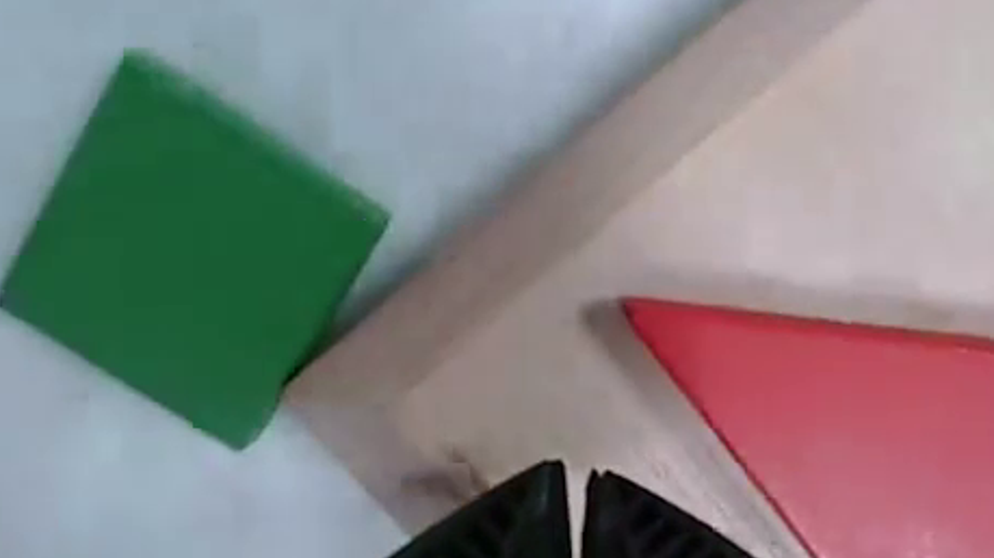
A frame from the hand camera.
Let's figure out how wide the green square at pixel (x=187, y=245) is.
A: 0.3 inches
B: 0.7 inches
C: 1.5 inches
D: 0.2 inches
C: 1.5 inches
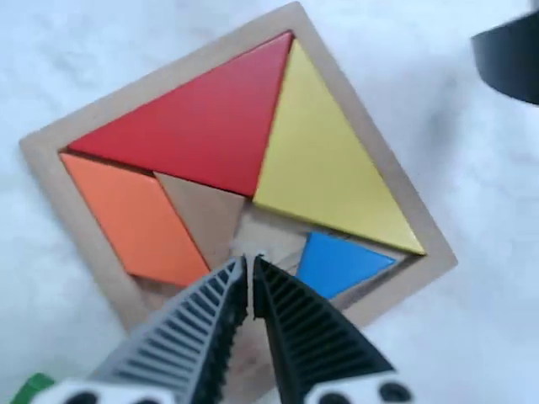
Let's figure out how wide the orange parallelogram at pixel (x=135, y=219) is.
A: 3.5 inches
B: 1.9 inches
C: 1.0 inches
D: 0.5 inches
C: 1.0 inches
